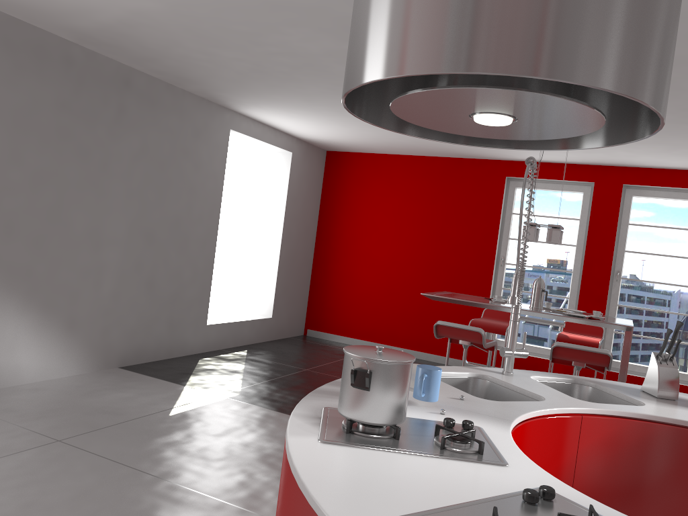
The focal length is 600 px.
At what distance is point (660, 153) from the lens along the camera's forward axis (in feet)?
19.0

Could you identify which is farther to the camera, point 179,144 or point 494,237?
point 494,237

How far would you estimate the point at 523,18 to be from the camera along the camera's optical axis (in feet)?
3.08

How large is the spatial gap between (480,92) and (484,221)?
254 inches

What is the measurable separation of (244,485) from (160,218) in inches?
121

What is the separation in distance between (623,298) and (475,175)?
2237 mm

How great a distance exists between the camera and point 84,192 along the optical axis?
4759 mm

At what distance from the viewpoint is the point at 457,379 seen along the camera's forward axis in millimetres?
2482

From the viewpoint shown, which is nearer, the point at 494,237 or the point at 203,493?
the point at 203,493

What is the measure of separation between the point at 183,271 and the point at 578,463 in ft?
15.0

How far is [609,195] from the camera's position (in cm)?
675

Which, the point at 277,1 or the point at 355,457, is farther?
the point at 277,1

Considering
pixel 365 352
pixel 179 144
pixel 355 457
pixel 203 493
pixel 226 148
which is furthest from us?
pixel 226 148

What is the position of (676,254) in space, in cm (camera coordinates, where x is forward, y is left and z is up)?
(656, -366, 4)

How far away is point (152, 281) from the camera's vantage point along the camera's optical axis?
556 cm

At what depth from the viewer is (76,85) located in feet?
15.0

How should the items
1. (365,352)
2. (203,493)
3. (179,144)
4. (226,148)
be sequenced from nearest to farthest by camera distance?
(365,352), (203,493), (179,144), (226,148)

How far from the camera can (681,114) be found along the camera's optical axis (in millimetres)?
4378

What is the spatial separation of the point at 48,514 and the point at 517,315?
7.33 ft

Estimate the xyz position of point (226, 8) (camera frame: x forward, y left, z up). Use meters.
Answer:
(3.41, 0.67, 1.43)

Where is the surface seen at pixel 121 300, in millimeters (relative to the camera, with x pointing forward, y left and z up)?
(5242, 1960, -375)

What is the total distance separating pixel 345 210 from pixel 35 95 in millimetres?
4507

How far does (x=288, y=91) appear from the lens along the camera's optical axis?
5.17m
